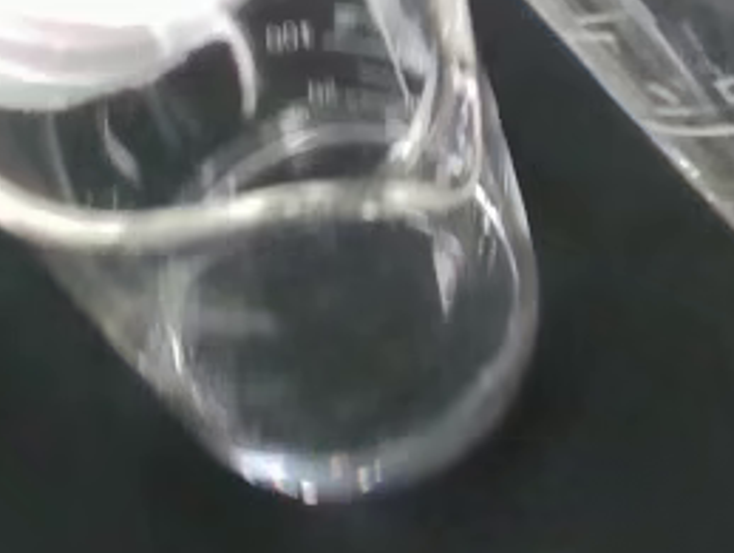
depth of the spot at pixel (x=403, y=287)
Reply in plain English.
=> Looks like 28.1 cm.
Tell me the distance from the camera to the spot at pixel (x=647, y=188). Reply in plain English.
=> The camera is 28.7 cm from the spot at pixel (x=647, y=188).
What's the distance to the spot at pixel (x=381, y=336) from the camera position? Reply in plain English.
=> Maybe 28.0 cm.
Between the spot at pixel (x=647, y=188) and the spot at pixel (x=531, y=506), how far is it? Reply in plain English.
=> roughly 5.8 cm
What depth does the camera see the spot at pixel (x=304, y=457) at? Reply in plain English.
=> About 27.8 cm.
